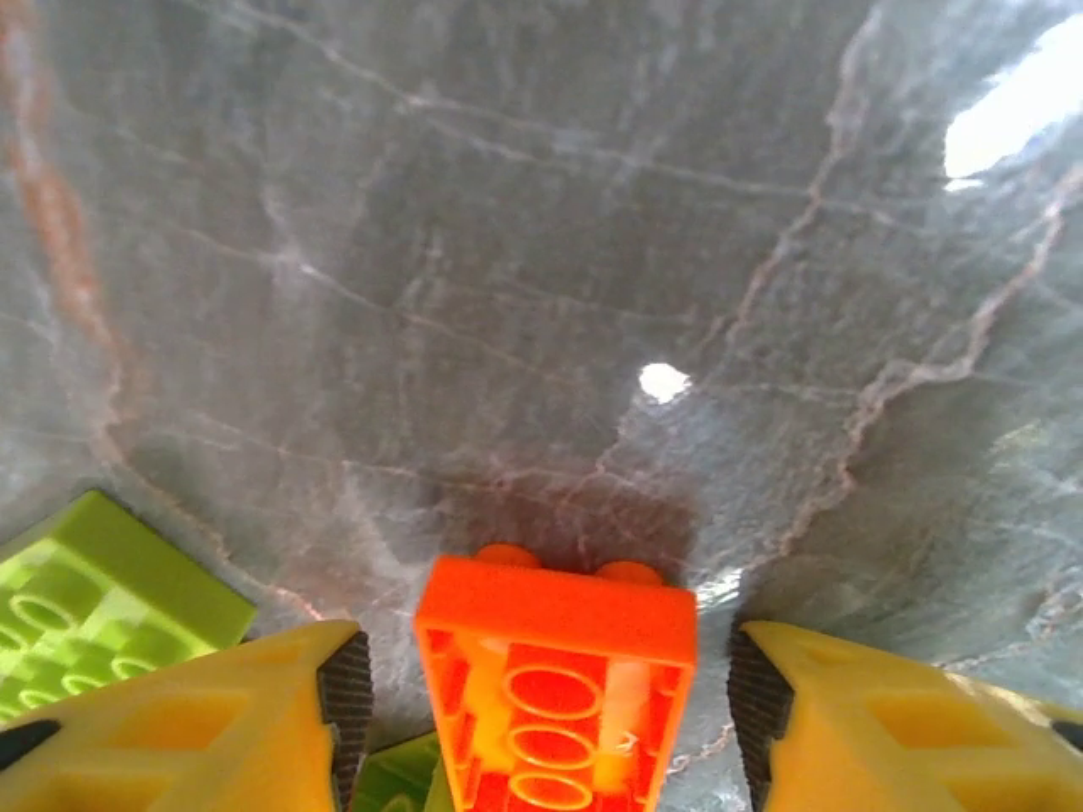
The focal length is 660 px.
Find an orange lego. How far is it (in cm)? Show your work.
Location: (559, 672)
Endpoints: (427, 678), (691, 678)
Span in pixels = 691 − 427 = 264 px
Physical span ≈ 3.2 cm
Distance = focal length × physical span ÷ span in pixels = 660 × 3.2 ÷ 264 = 8.0 cm
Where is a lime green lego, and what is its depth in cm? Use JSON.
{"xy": [104, 601], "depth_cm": 9.4}
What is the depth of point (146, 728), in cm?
6.6
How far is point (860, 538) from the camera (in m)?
0.07
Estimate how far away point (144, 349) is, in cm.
7.5
